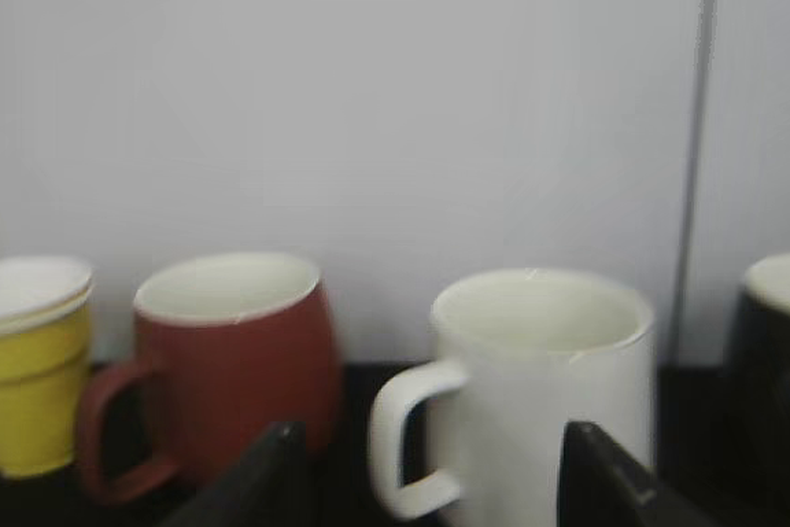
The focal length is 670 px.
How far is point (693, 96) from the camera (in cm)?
35.1
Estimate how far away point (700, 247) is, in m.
0.38
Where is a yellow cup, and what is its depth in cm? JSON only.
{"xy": [30, 361], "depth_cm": 28.7}
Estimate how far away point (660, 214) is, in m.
0.38
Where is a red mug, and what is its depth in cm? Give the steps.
Position in the image: (229, 361)
Opposite edges: (81, 398), (334, 342)
Apparent size = sqrt((334 - 81)**2 + (398 - 342)**2) = 259 px
Physical size ~ 10.6 cm
Distance from the camera = focal length * physical size / apparent size = 670 * 10.6 / 259 = 27.4 cm
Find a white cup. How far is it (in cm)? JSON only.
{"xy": [553, 408], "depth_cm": 21.8}
